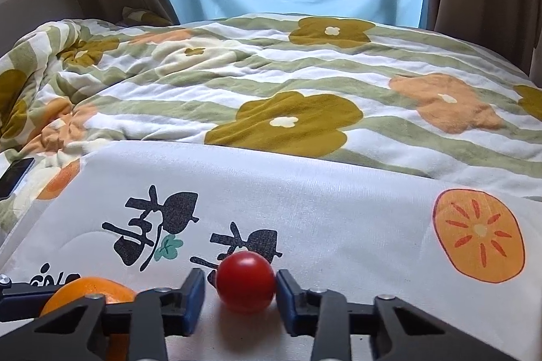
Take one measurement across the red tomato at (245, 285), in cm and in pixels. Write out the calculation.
True span ≈ 3.2 cm
Endpoints: (245, 250), (245, 313)
Span in the image = 313 - 250 = 63 px
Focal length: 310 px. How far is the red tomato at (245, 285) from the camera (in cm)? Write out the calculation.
Depth = focal length * true span / span in the image = 310 * 3.2 / 63 = 15.7 cm
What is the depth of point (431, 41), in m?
0.762
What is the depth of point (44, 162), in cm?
63.5
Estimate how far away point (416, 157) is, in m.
0.463
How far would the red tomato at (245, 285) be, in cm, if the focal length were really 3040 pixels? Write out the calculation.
Depth = focal length * true span / span in the image = 3040 * 3.2 / 63 = 154.4 cm
